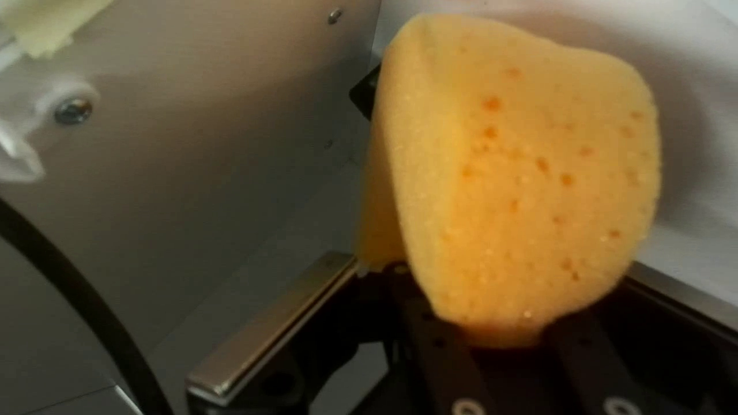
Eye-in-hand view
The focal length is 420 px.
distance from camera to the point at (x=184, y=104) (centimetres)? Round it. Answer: ~13 centimetres
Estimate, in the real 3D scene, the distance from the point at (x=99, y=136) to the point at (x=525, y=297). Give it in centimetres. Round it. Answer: ~12 centimetres
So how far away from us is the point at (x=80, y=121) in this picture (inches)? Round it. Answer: ~4 inches
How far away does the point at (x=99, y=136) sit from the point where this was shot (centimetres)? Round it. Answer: ~11 centimetres
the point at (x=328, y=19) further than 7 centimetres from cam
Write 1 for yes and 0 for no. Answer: 1
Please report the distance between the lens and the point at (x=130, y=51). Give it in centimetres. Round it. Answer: ~10 centimetres
